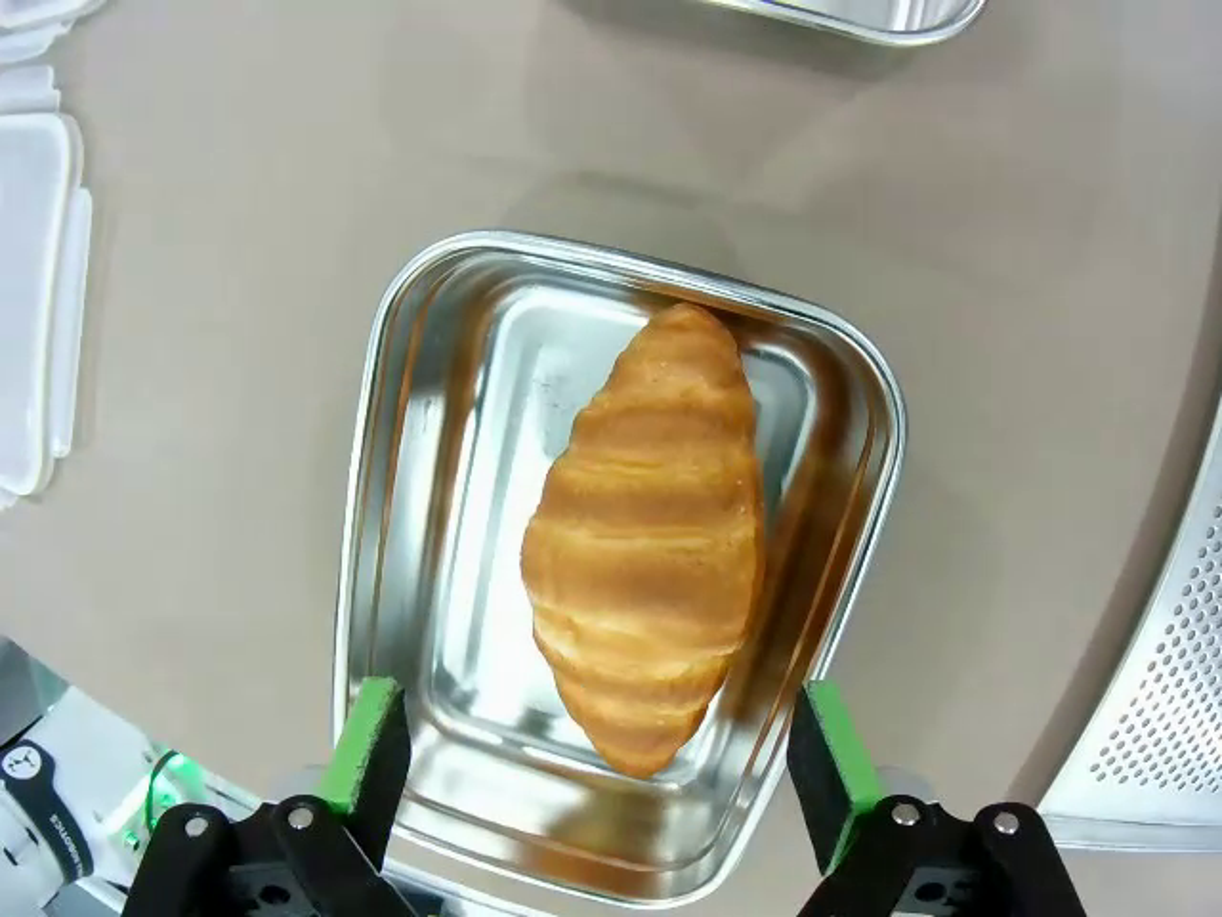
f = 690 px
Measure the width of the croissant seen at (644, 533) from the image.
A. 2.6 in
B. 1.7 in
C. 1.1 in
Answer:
A
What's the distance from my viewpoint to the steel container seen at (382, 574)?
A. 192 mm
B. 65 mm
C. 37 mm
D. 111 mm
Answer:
A
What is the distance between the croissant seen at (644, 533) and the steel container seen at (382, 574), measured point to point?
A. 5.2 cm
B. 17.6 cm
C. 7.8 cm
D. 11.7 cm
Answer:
C
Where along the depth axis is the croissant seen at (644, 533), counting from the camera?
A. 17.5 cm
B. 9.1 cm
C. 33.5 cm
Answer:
A
